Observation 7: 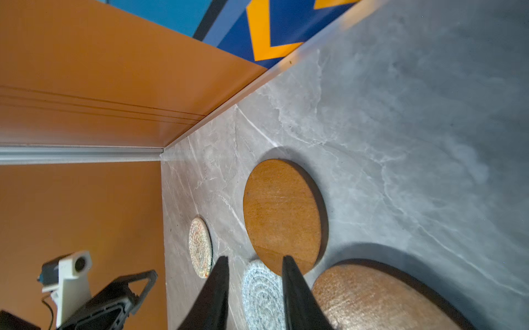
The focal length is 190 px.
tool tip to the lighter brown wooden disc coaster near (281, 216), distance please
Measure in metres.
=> 0.092 m
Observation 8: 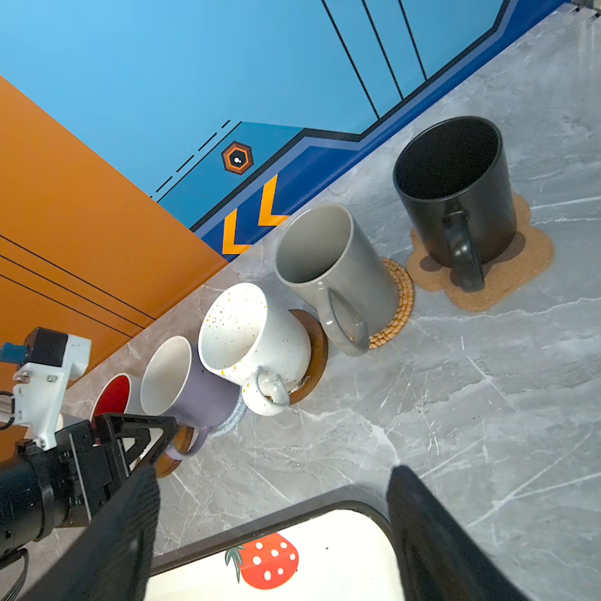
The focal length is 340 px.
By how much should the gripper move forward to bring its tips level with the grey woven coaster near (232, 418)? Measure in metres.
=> 0.241 m
